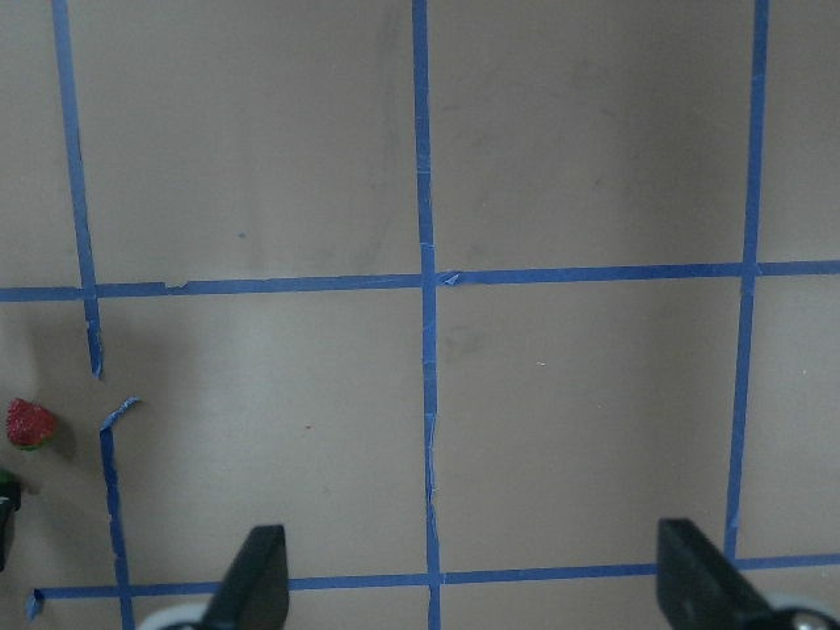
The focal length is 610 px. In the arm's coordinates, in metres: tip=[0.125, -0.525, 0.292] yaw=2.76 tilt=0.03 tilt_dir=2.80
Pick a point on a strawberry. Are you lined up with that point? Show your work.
Strawberry: pixel (30, 425)
Spot straight below the gripper: (429, 355)
Gap right in the image: about -0.280 m
Gap up in the image: about -0.038 m
Image right, in the arm's axes = (cos(yaw), sin(yaw)) = (cos(2.76), sin(2.76)) = (-0.928, 0.372)
Image up, in the arm's axes = (-sin(yaw), cos(yaw)) = (-0.372, -0.928)
Move = gap right * image right + gap up * image up = -0.280 * (-0.928, 0.372) + (-0.038) * (-0.372, -0.928) = (0.274, -0.069) m
Goal = tip + move = (0.125, -0.525) + (0.274, -0.069) = (0.399, -0.594) m
Distance to move = sqrt(0.274^2 + (-0.069)^2) = 0.283 m
Lined up (within 0.02 m)? 0.283 >= 0.02, so no
